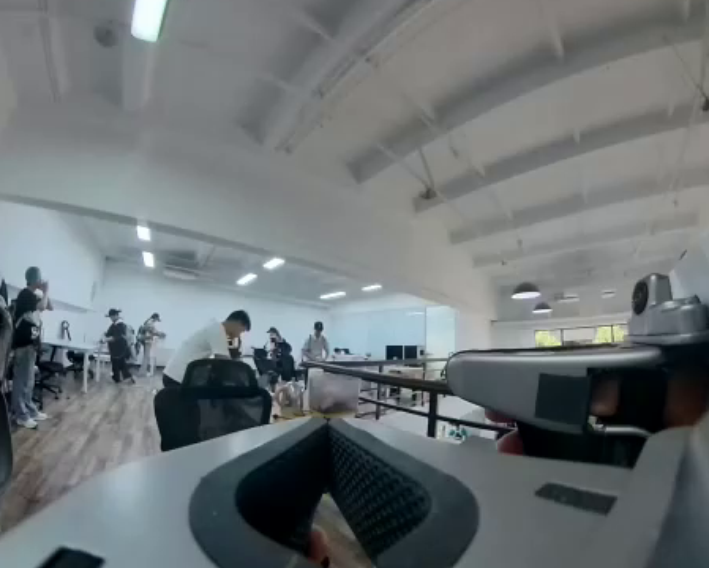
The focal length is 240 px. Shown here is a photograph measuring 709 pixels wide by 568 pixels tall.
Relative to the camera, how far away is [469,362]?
0.12 metres

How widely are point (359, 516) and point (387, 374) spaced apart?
185.9cm

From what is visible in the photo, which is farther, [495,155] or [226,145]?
[495,155]

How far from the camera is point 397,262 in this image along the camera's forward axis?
391.2cm

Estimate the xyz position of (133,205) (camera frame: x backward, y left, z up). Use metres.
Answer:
(-1.475, 1.821, 0.703)

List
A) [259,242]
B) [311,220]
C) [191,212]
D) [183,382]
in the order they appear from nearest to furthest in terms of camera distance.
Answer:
[183,382], [191,212], [259,242], [311,220]

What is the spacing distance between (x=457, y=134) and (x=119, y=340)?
6.56 metres

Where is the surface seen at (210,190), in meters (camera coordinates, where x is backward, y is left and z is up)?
(-1.988, 1.357, 0.935)

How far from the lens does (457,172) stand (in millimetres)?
3533

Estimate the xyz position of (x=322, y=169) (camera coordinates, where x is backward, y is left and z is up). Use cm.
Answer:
(-303.3, 39.6, 154.0)

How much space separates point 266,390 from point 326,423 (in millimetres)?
1144

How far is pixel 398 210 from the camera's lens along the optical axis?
13.288 ft

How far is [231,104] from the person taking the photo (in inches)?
74.11

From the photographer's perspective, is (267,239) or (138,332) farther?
(138,332)

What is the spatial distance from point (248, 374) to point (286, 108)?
2372mm

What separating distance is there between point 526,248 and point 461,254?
5.259 feet

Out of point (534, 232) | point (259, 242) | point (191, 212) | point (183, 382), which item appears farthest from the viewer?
point (534, 232)

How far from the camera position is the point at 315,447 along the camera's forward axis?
0.285ft

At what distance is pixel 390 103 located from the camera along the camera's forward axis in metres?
2.27

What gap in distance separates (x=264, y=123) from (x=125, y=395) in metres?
4.46

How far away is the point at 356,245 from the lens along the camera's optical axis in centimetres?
329.5

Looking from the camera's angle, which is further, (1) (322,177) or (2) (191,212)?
(1) (322,177)

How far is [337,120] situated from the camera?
7.926 feet
